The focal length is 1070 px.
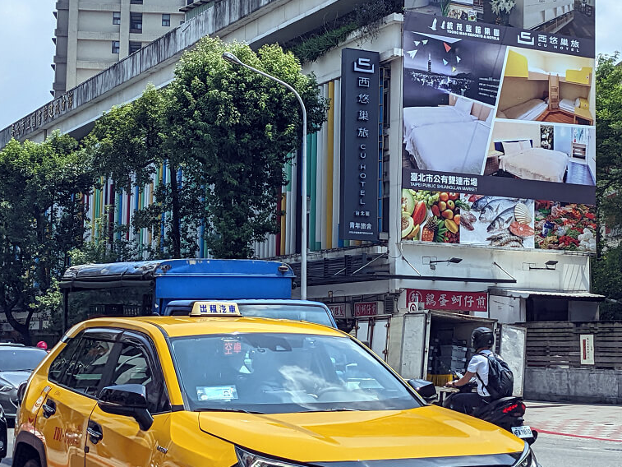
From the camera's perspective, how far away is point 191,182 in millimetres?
35362

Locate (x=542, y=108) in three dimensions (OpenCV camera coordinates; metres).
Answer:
(8.34, -4.51, 38.22)

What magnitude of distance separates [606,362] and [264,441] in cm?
2740

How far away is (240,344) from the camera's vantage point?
614cm

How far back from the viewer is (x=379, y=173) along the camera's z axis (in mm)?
36809

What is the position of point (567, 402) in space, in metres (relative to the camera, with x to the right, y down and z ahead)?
(7.66, 5.04, 31.86)

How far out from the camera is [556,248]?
38648mm

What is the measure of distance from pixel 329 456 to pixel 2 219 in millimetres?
46335

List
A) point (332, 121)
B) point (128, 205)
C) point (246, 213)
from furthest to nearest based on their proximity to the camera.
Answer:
point (128, 205) → point (332, 121) → point (246, 213)

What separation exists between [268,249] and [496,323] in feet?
68.2

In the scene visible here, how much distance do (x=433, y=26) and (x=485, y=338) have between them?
27831mm

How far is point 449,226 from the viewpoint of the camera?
36.6m

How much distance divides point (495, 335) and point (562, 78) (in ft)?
54.6

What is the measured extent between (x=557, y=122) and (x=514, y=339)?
600 inches

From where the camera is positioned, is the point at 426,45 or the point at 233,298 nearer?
the point at 233,298

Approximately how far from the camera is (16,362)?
1952 cm

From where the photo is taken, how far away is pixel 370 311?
38.0 metres

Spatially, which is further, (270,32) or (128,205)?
(128,205)

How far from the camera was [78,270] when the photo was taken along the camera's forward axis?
67.6 feet

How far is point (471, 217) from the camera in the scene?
121 feet

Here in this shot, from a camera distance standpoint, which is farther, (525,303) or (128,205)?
(128,205)

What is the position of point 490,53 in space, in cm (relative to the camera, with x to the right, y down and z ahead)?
(632, -630, 3729)

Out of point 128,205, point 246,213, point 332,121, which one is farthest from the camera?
point 128,205
